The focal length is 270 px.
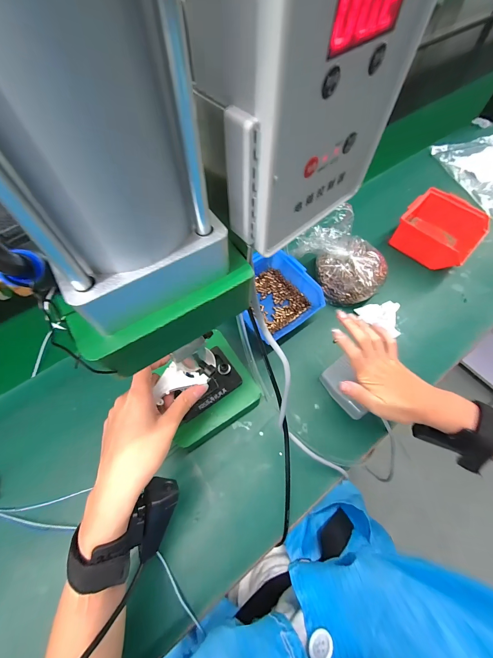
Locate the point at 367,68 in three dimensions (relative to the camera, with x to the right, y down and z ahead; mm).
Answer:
(48, -103, 108)

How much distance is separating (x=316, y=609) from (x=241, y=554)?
14.1 cm

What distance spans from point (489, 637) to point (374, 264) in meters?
0.422

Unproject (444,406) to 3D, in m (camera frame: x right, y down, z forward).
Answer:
(0.222, 0.087, 0.307)

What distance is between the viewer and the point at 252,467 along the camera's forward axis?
0.377m

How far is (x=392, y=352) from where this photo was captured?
0.351 metres

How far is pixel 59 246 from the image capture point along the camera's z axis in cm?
9.4

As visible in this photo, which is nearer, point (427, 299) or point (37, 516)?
point (37, 516)

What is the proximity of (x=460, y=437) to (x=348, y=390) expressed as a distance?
0.122m

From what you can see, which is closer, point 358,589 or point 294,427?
point 358,589

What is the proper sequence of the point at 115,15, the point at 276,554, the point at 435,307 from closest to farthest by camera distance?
the point at 115,15, the point at 276,554, the point at 435,307

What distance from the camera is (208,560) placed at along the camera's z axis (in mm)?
333

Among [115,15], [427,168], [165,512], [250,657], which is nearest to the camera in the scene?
[115,15]

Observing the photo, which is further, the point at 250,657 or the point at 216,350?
the point at 216,350

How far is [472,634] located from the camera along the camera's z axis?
0.167m

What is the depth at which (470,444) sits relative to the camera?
286 mm

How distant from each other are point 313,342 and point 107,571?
365 mm

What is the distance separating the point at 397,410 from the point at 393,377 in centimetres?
4.0

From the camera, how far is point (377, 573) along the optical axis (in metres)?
0.212

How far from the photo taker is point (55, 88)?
0.063 m

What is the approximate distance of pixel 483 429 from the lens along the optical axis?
0.920ft

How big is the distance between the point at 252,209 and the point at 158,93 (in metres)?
0.057

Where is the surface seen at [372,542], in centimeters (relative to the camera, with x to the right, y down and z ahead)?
(17.9, 30.4, 38.9)
